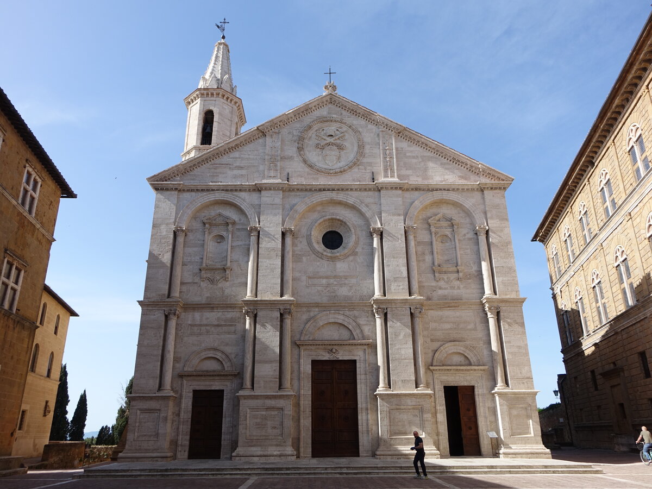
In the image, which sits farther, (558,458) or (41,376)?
(41,376)

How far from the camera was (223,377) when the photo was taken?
73.5 ft

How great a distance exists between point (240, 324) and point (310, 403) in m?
4.63

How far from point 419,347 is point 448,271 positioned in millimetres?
4020

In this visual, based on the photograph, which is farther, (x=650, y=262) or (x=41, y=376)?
(x=41, y=376)

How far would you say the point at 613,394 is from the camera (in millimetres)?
29469

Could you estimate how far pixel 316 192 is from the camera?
25.6 meters

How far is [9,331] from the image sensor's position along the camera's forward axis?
20594mm

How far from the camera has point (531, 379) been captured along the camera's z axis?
22109 mm

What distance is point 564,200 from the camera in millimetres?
35562

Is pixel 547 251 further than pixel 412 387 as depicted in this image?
Yes

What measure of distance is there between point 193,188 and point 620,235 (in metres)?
22.2

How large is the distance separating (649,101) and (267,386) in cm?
2064

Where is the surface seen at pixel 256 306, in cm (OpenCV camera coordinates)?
(-310, 276, 2291)

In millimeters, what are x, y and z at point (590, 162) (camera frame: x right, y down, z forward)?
(15541, -4808, 30375)

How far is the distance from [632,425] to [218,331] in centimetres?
2169

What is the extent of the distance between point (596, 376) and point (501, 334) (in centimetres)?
1372

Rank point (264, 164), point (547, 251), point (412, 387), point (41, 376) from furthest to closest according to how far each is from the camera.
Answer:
point (547, 251), point (41, 376), point (264, 164), point (412, 387)

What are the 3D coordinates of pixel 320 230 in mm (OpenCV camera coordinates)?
(-254, -708, 25406)

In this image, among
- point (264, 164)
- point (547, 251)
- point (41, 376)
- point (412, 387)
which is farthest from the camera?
point (547, 251)

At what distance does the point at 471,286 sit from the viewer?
24.0m

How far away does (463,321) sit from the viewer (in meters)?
23.3

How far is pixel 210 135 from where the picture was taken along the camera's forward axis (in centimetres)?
3338
